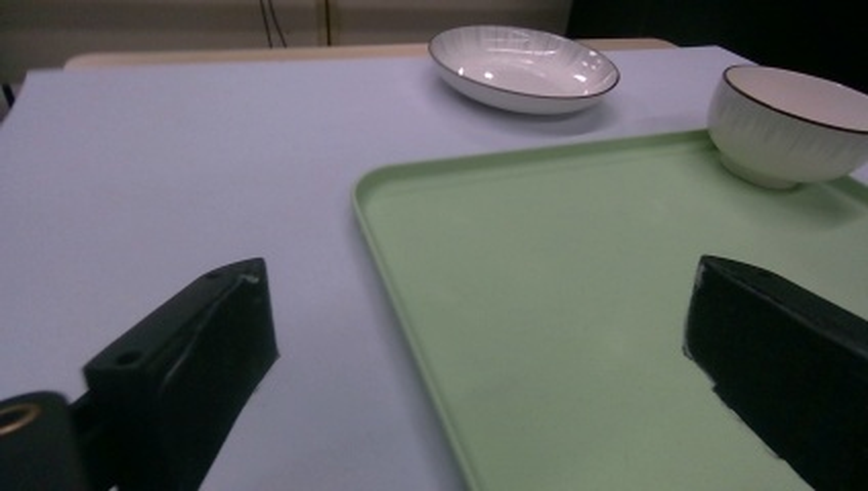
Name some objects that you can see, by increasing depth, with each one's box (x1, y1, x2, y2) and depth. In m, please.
green tray: [354, 131, 868, 491], 0.233 m
white bowl: [708, 65, 868, 188], 0.291 m
white bowl: [428, 25, 620, 115], 0.461 m

